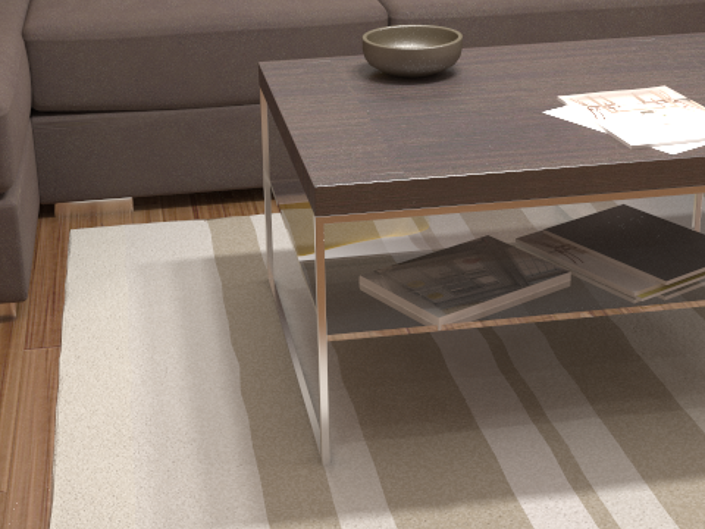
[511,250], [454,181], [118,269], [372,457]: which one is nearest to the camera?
[454,181]

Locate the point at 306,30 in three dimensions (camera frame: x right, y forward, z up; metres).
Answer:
(-0.13, 3.52, 0.64)

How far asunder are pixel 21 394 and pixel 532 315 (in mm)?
1080

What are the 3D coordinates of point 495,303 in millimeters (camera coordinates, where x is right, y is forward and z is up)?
(266, 2446, -72)

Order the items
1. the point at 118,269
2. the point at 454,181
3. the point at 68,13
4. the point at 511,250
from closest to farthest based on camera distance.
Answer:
1. the point at 454,181
2. the point at 511,250
3. the point at 118,269
4. the point at 68,13

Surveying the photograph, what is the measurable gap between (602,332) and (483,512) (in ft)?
2.46

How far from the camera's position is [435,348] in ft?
9.40

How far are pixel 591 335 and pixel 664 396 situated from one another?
28 centimetres

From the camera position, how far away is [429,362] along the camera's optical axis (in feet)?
9.22

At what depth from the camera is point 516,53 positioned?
9.86 feet

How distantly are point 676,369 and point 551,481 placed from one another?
52 centimetres

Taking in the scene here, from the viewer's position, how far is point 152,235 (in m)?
3.49

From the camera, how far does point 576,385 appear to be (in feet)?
8.87

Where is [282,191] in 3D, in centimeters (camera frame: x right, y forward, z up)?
(-16, 302, 17)

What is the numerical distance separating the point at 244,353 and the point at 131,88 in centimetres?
100

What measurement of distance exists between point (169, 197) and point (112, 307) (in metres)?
0.76

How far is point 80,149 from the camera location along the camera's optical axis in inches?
139

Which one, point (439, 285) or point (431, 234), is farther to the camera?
point (431, 234)

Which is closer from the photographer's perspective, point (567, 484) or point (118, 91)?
point (567, 484)

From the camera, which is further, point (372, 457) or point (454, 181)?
point (372, 457)

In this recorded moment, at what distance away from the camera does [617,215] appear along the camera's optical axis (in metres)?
2.80

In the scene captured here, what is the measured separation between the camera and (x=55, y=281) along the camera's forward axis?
3.24 metres

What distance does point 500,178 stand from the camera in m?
2.27
